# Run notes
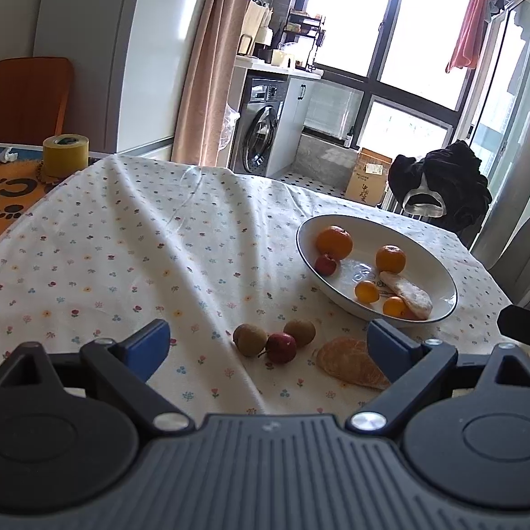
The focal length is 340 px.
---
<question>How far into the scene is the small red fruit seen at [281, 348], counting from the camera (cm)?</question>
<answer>26.2</answer>
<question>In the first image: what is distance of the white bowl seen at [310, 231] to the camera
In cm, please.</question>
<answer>41.4</answer>
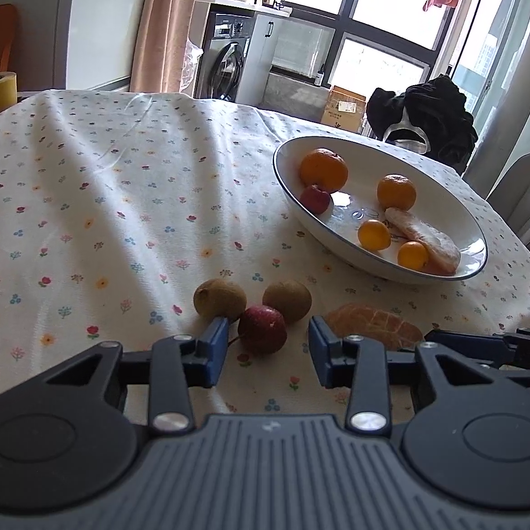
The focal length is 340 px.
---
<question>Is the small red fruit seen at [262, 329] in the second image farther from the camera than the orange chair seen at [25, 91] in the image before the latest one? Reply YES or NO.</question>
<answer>NO</answer>
